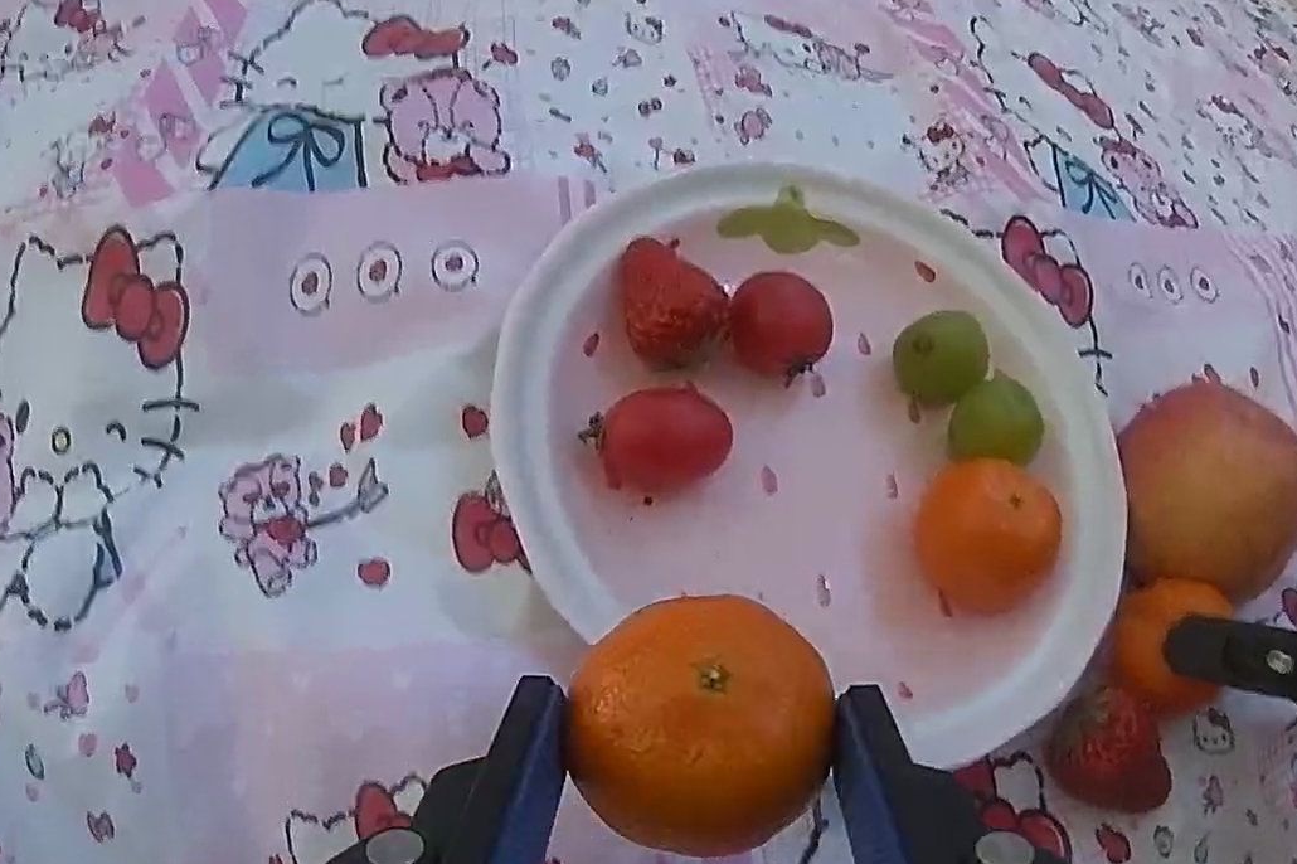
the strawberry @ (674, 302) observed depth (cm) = 22
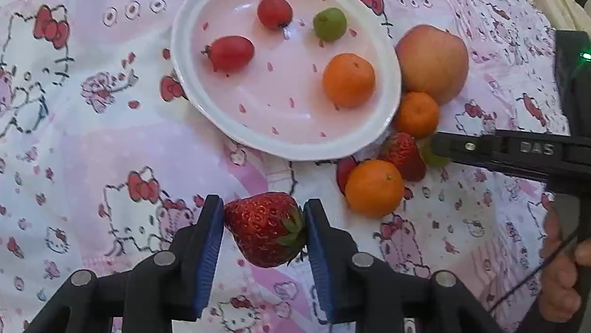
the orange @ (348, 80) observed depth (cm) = 21
